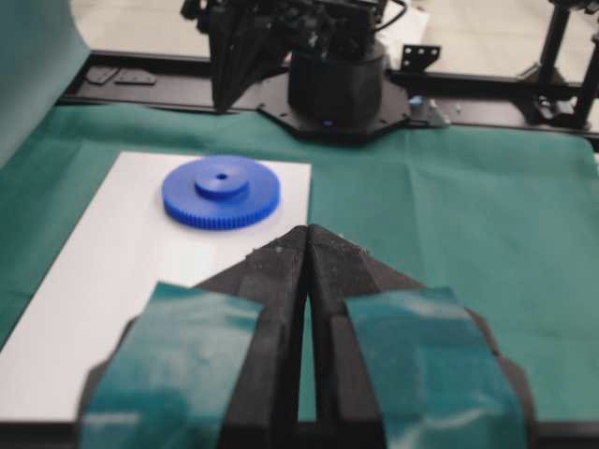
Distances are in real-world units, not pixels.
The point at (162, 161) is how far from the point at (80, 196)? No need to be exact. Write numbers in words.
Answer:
Ten centimetres
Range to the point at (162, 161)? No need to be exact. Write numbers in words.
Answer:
Sixty-six centimetres
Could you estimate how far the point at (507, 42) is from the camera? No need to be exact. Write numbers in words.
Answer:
Two hundred eighty-three centimetres
